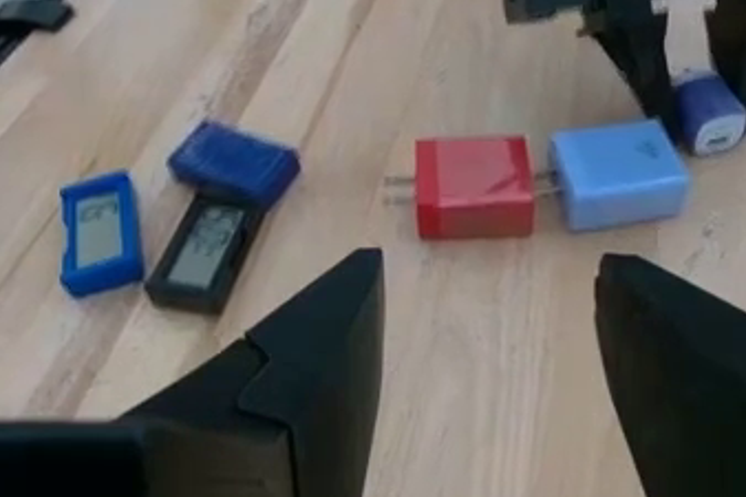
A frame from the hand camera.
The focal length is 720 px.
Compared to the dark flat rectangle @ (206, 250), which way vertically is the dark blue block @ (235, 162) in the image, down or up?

up

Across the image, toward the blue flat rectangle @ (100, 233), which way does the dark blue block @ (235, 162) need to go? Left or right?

left

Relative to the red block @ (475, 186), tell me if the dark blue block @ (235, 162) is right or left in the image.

left

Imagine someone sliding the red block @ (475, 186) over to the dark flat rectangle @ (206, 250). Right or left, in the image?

left

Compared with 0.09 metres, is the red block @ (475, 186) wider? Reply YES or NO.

NO.

